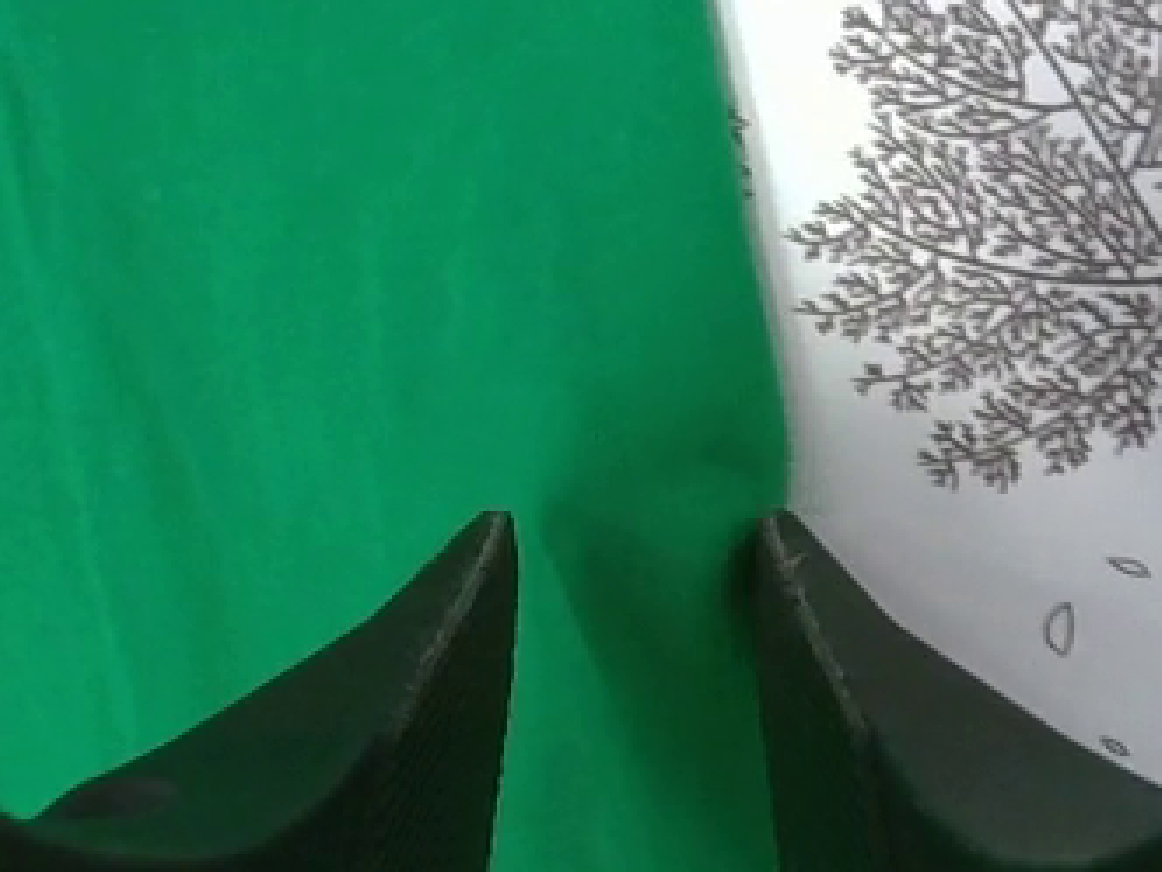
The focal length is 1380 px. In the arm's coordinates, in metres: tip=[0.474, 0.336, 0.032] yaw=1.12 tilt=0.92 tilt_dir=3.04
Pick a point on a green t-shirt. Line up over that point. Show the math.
Green t-shirt: pixel (243, 208)
Spot straight below the gripper: (661, 533)
Error right in the picture ~ -0.058 m
Error up in the picture ~ 0.039 m
Picture right, in the arm's axes = (cos(yaw), sin(yaw)) = (cos(1.12), sin(1.12)) = (0.436, 0.900)
Picture up, in the arm's axes = (-sin(yaw), cos(yaw)) = (-0.900, 0.436)
Move = error right * picture right + error up * picture up = -0.058 * (0.436, 0.900) + 0.039 * (-0.900, 0.436) = (-0.060, -0.035) m
New position = tip + move = (0.474, 0.336) + (-0.060, -0.035) = (0.414, 0.301) m
Distance to move = sqrt((-0.060)**2 + (-0.035)**2) = 0.069 m
Lined up before moving (within 0.02 m)? 0.069 >= 0.02, so no
